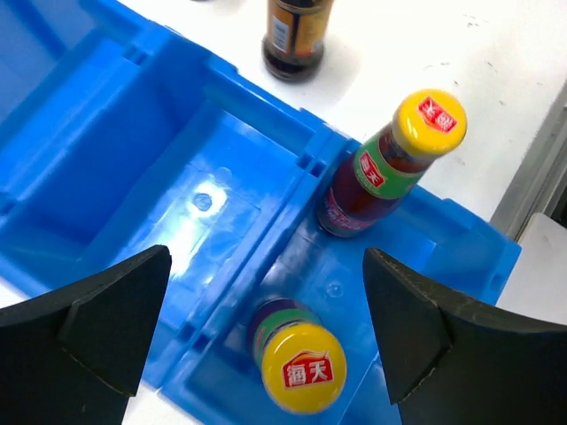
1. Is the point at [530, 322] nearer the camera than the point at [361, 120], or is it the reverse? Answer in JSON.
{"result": "point at [530, 322]"}
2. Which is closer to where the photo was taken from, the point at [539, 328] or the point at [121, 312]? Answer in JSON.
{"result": "point at [539, 328]"}
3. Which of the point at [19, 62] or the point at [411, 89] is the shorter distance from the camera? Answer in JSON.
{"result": "point at [19, 62]"}
